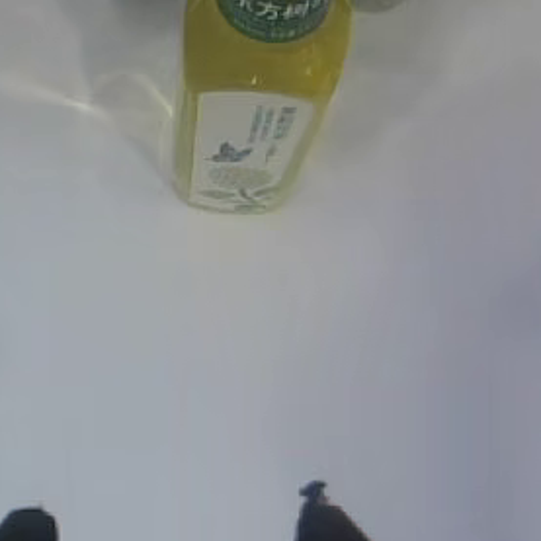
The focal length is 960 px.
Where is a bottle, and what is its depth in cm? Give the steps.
Position in the image: (266, 28)
Edge pixels: (184, 38), (344, 54)
Span in pixels = √((344 - 184)² + (54 - 38)²) = 161 px
Actual span ≈ 5.8 cm
Depth = focal length × actual span / span in pixels = 960 × 5.8 / 161 = 34.6 cm
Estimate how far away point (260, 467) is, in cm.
44.3
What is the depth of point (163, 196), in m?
0.474
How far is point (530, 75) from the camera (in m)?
0.494
